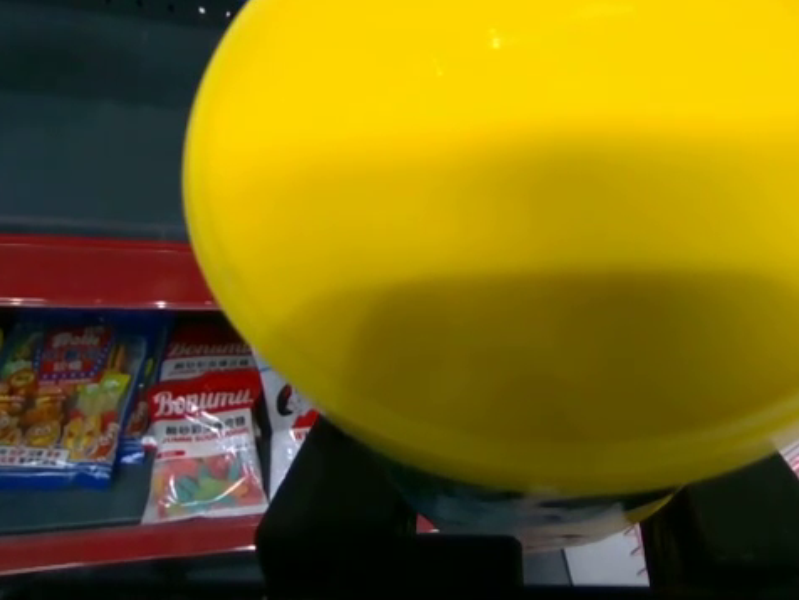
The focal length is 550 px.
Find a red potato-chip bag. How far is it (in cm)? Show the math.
Location: (207, 484)
Edges: (198, 377), (205, 516)
Size in pixels = √((205 − 198)² + (516 − 377)²) = 139 px
Real size ≈ 16.3 cm
Depth = focal length × real size ÷ size in pixels = 550 × 16.3 ÷ 139 = 64.5 cm
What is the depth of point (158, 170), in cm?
34.8
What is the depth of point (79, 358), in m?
0.660
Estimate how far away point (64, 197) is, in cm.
31.4
